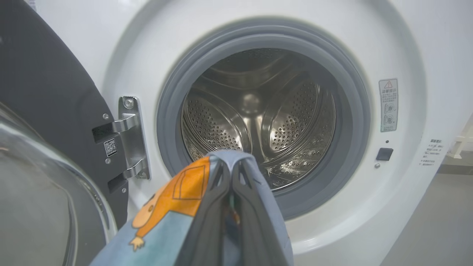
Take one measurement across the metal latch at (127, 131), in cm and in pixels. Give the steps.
True size ~ 12.0 cm
Endpoints: (122, 96), (135, 176)
Size in the image = sqrt((135 - 122)**2 + (176 - 96)**2) = 81 px
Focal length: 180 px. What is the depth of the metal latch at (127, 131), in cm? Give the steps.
Distance = focal length * true size / size in the image = 180 * 12.0 / 81 = 26.7 cm
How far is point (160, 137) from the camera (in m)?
0.281
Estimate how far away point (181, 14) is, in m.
0.216
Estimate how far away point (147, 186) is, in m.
0.321
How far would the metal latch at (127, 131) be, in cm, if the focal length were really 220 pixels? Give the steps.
Distance = focal length * true size / size in the image = 220 * 12.0 / 81 = 32.6 cm
